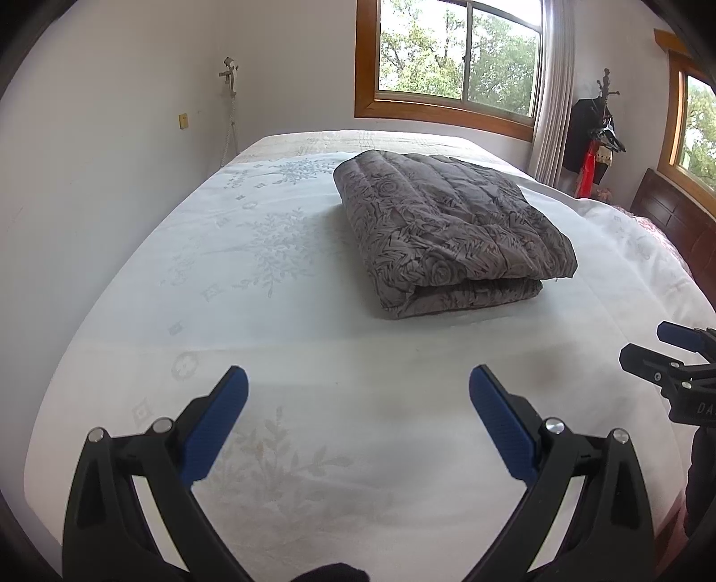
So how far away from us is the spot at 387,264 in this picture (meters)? 0.235 m
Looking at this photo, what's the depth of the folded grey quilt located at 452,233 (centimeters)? 24.2 cm
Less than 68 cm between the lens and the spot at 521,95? no
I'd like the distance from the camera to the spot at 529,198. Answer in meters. 0.539 m
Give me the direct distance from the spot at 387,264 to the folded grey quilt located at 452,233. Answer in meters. 0.070 m
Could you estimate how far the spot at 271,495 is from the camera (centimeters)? 14.3 cm
